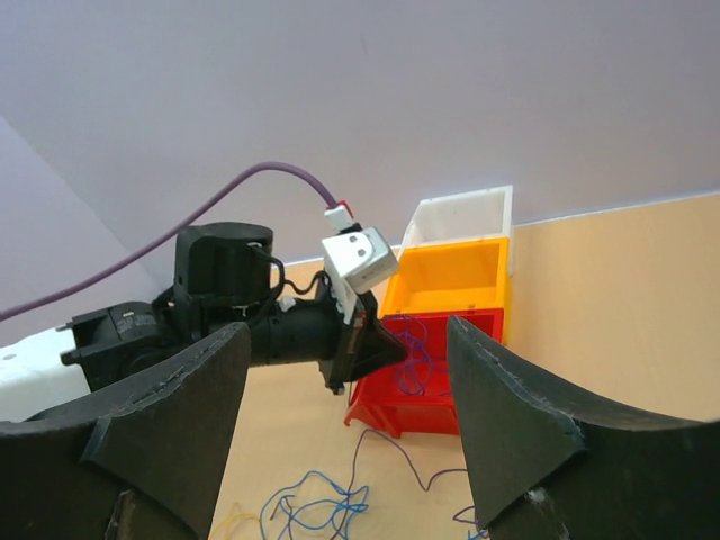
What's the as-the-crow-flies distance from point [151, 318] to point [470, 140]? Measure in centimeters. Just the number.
47.2
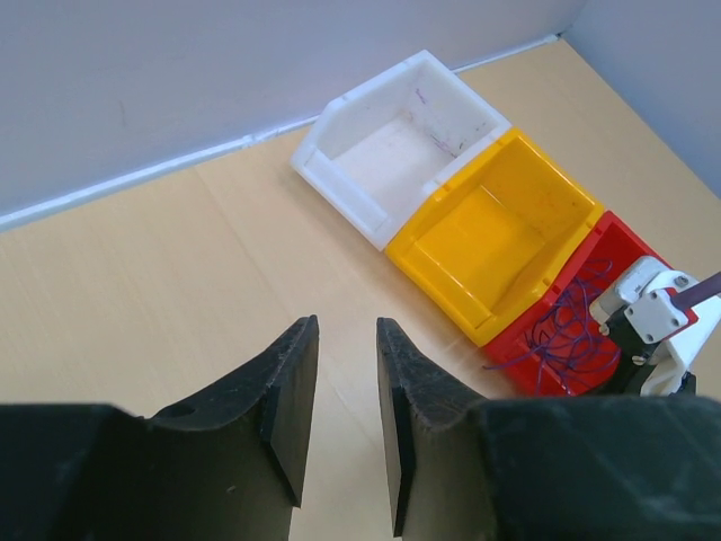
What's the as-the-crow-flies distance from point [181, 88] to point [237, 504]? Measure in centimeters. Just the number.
33.2
